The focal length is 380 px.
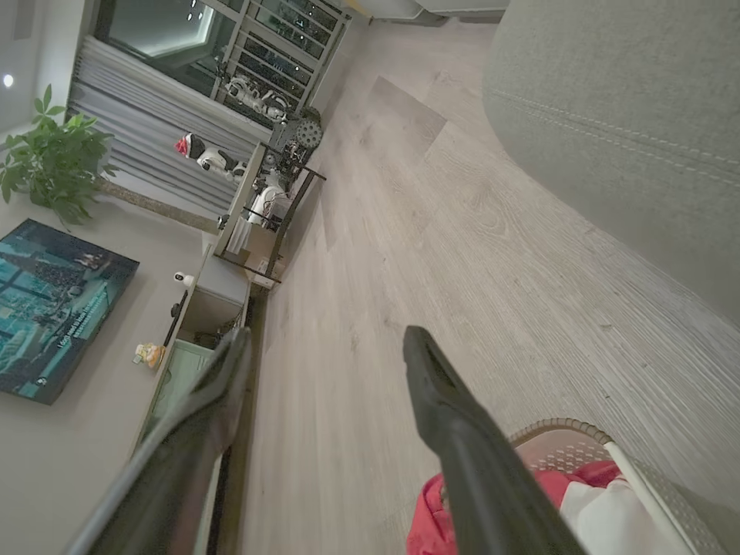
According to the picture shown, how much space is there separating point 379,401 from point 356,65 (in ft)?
8.989

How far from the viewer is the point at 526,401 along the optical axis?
2.085ft

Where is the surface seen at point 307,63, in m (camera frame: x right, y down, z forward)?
(-0.586, -1.989, 3.526)

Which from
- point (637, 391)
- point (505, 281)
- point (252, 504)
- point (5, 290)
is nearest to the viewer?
point (637, 391)

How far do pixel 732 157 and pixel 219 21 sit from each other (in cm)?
416.2

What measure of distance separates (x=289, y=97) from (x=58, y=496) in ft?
11.227

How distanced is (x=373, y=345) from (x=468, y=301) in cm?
36.9

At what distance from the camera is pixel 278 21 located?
10.956ft

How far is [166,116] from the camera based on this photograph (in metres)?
3.302

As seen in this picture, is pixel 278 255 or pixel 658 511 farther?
pixel 278 255

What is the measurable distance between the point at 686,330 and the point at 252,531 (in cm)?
150.0

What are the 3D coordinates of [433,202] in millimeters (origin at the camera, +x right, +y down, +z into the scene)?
(179, -214, 1135)

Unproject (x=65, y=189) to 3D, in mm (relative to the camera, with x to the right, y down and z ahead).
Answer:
(-2211, -644, 2538)

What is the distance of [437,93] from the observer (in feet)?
4.613

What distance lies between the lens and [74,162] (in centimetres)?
254.0

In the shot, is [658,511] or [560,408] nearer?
[658,511]

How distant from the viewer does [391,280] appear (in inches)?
46.18

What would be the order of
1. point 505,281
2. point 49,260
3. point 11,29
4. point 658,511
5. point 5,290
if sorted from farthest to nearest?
point 11,29 → point 49,260 → point 5,290 → point 505,281 → point 658,511

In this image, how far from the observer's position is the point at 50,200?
2.489 metres

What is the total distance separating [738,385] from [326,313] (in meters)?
1.257

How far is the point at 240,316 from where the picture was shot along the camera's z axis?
226.6 centimetres

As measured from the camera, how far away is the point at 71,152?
8.277 ft

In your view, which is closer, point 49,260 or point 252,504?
point 252,504
